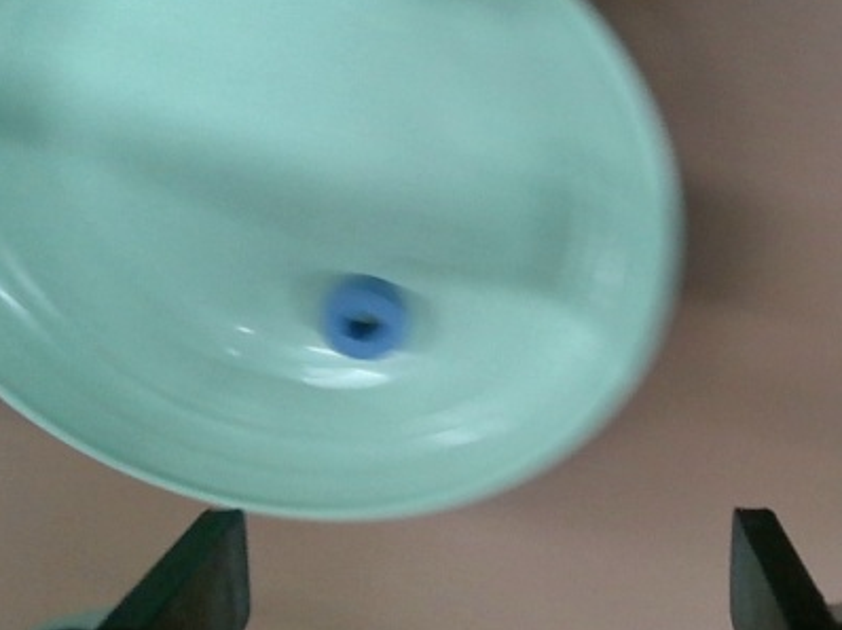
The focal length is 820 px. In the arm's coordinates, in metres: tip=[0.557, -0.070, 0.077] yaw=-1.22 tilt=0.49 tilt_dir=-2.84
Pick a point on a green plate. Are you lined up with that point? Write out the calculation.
Green plate: pixel (229, 102)
Where the gripper would land: (512, 277)
Error right in the picture ≈ -0.070 m
Error up in the picture ≈ 0.052 m
Picture right, in the arm's axes = (cos(yaw), sin(yaw)) = (cos(-1.22), sin(-1.22)) = (0.344, -0.939)
Picture up, in the arm's axes = (-sin(yaw), cos(yaw)) = (0.939, 0.344)
Move = error right × picture right + error up × picture up = -0.070 × (0.344, -0.939) + 0.052 × (0.939, 0.344) = (0.025, 0.084) m
New position = tip + move = (0.557, -0.070) + (0.025, 0.084) = (0.582, 0.014) m
Length of the move = √(0.025² + 0.084²) = 0.088 m
Lined up (within 0.02 m)? 0.088 ≥ 0.02, so no
